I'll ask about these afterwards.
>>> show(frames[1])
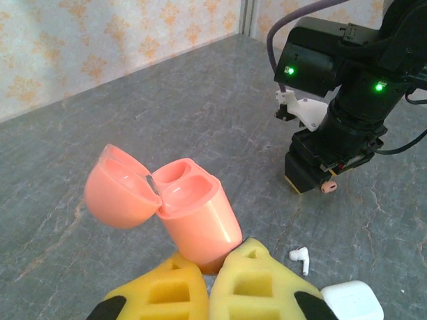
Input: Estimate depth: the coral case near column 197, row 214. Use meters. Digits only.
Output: 0.072
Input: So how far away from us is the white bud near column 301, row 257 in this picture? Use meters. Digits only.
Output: 0.328
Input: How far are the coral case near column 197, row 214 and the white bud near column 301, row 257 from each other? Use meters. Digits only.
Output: 0.296
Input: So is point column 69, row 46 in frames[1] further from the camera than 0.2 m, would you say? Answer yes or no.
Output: yes
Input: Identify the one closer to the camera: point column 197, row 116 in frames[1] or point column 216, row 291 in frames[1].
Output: point column 216, row 291 in frames[1]
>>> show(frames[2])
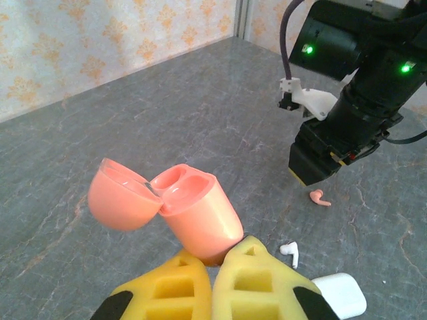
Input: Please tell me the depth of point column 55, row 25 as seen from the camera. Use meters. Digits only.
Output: 0.483
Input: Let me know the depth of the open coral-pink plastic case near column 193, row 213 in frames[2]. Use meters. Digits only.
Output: 0.072
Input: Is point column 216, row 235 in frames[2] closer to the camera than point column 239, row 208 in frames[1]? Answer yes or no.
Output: yes
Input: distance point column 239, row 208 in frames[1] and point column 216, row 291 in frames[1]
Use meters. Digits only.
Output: 0.327
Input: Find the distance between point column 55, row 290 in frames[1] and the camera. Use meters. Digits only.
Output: 0.295
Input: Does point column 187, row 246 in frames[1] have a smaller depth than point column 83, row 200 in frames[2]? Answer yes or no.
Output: yes
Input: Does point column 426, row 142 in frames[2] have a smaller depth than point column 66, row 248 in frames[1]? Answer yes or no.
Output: no
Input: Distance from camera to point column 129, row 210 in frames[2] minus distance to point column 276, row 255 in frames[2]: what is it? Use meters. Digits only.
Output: -0.266
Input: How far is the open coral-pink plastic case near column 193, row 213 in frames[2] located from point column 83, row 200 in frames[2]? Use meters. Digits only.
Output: 0.357
